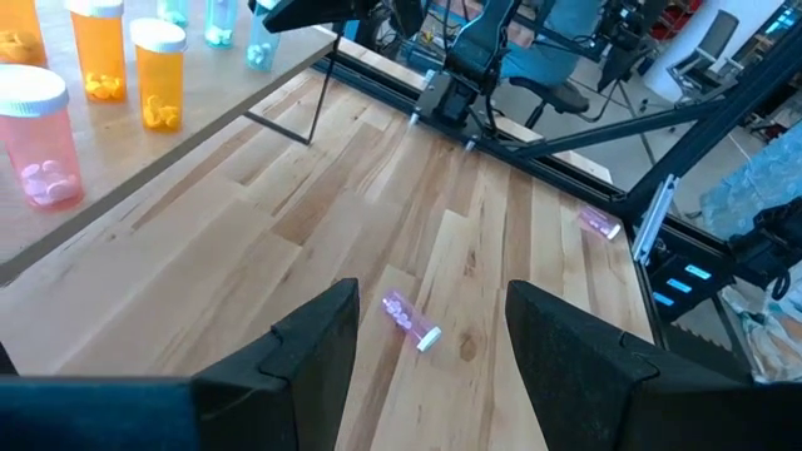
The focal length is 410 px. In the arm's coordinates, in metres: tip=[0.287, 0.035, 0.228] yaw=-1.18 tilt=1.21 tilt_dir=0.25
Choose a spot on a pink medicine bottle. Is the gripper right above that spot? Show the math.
Pink medicine bottle: at (38, 143)
Going straight down, the gripper lands: below the picture
Offset right in the picture ~ -0.156 m
Offset up in the picture ~ 0.084 m
Picture right, in the arm's axes = (cos(yaw), sin(yaw)) = (cos(-1.18), sin(-1.18)) = (0.381, -0.925)
Picture up, in the arm's axes = (-sin(yaw), cos(yaw)) = (0.925, 0.381)
Move = offset right * picture right + offset up * picture up = -0.156 * (0.381, -0.925) + 0.084 * (0.925, 0.381) = (0.018, 0.176) m
Target = tip + move = (0.287, 0.035) + (0.018, 0.176) = (0.305, 0.211) m
Length of the move = sqrt(0.018**2 + 0.176**2) = 0.177 m
Lined up (within 0.02 m)? 0.177 >= 0.02, so no
